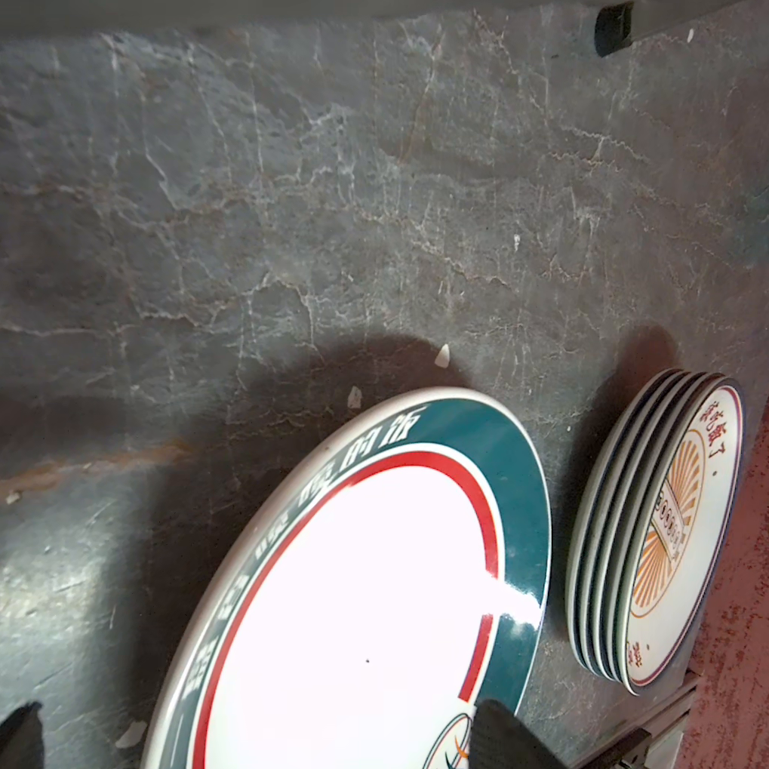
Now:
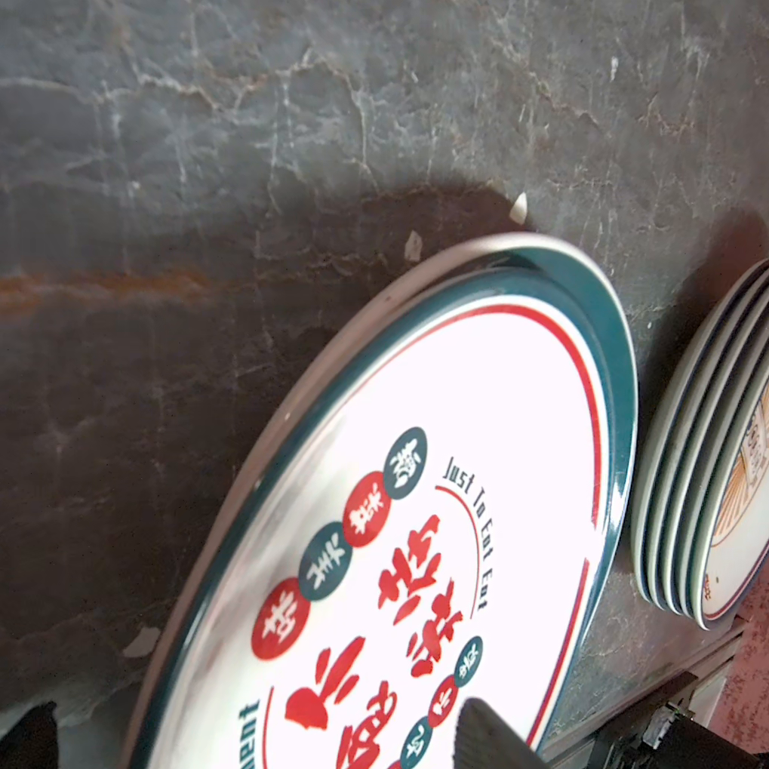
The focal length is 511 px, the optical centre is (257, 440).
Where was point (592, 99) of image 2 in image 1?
[499, 267]
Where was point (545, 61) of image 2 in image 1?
[457, 248]
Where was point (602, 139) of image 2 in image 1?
[511, 294]
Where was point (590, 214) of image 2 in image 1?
[505, 351]
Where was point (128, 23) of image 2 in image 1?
[134, 281]
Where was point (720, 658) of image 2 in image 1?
[674, 713]
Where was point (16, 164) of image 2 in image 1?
[50, 386]
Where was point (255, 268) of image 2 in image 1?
[226, 432]
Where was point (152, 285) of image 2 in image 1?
[147, 455]
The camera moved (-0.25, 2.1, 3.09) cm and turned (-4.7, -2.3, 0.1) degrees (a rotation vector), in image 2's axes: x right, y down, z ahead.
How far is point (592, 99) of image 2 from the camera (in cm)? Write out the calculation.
Match in image 1: (499, 267)
Lens distortion: small, but non-square pixels can throw off triangulation
Estimated depth ≈ 16.4 cm
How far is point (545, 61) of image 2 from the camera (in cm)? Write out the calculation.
Match in image 1: (457, 248)
Lens distortion: small, but non-square pixels can throw off triangulation
Estimated depth ≈ 14.6 cm
